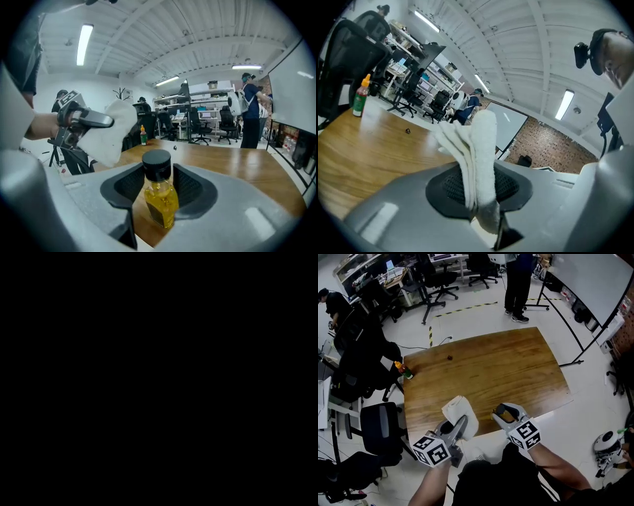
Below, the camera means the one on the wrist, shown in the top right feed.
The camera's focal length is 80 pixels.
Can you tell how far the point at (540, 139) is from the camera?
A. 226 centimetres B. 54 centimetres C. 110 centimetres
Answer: A. 226 centimetres
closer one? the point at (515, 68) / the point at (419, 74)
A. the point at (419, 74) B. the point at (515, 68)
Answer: A. the point at (419, 74)
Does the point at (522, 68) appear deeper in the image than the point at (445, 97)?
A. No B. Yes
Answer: A. No
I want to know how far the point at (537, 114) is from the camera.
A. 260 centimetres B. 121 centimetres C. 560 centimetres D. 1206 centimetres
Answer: A. 260 centimetres
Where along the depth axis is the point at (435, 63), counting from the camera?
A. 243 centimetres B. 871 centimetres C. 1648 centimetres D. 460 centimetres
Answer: A. 243 centimetres
